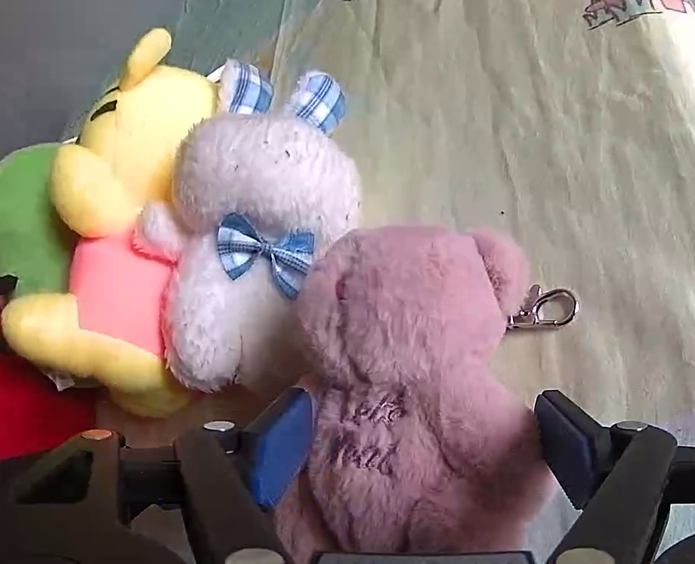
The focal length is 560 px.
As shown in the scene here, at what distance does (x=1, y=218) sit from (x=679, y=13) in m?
0.323

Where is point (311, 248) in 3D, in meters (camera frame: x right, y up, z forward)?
(-0.013, 0.012, 0.207)

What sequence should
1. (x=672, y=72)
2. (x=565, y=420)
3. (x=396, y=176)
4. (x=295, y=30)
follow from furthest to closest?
(x=295, y=30), (x=396, y=176), (x=672, y=72), (x=565, y=420)

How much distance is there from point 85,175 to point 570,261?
0.194 meters

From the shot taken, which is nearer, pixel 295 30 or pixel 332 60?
pixel 332 60

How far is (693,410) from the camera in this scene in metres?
0.132

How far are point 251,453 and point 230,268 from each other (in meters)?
0.117

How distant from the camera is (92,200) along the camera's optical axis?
220mm

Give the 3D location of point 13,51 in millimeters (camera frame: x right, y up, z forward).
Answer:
(-500, 323, 669)

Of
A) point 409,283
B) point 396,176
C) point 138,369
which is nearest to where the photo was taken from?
point 409,283

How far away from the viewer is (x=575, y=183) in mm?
183

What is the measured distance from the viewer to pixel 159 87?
246 mm

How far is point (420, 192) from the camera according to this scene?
0.231 metres

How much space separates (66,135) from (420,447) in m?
0.786

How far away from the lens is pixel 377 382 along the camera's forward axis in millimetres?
127

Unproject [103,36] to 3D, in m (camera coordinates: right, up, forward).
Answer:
(-0.340, 0.322, 0.661)

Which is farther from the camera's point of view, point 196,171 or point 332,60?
point 332,60

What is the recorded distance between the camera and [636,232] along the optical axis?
162mm

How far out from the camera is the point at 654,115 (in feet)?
0.557

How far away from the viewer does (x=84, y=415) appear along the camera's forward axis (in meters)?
0.356

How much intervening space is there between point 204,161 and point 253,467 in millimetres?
137

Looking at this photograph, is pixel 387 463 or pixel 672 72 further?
pixel 672 72

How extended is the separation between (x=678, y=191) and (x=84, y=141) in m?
0.244
